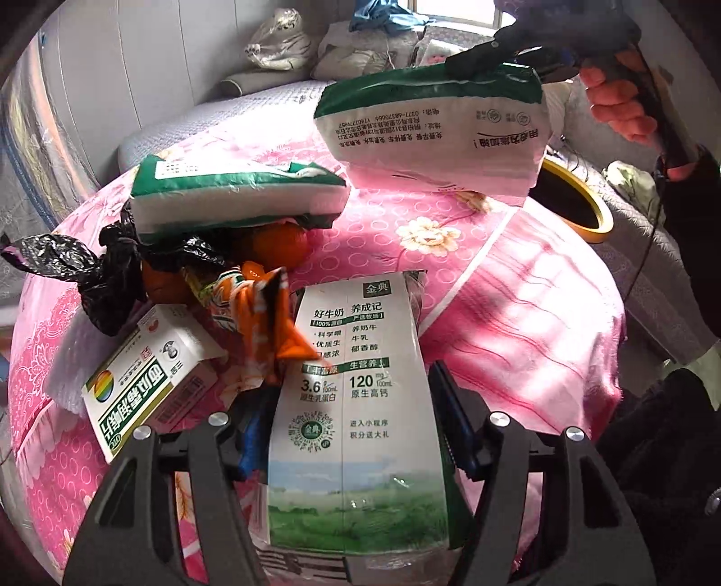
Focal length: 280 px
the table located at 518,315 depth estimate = 6.7 inches
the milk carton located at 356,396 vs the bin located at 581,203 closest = the milk carton
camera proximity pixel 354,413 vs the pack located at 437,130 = pixel 354,413
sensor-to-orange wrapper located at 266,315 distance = 3.9 inches
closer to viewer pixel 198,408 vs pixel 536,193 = pixel 198,408
